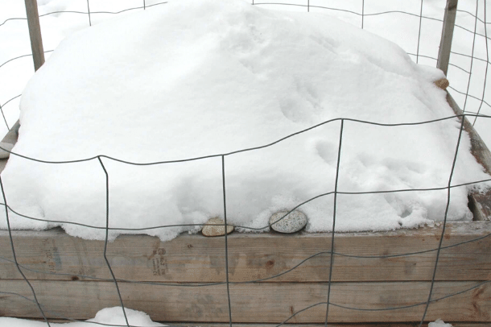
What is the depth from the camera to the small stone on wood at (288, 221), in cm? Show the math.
Edges: (268, 222), (307, 220)
Actual size across the view ≈ 8.7 cm
Size in the image = √((307 - 268)² + (222 - 220)²) = 39 px
Focal length ≈ 570 px
Distance from the camera = focal length · actual size / size in the image = 570 · 8.7 / 39 = 127.2 cm
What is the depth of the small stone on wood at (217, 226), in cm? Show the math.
Edges: (201, 230), (234, 227)
Actual size across the view ≈ 7.4 cm
Size in the image = √((234 - 201)² + (230 - 227)²) = 33 px
Distance from the camera = focal length · actual size / size in the image = 570 · 7.4 / 33 = 127.8 cm
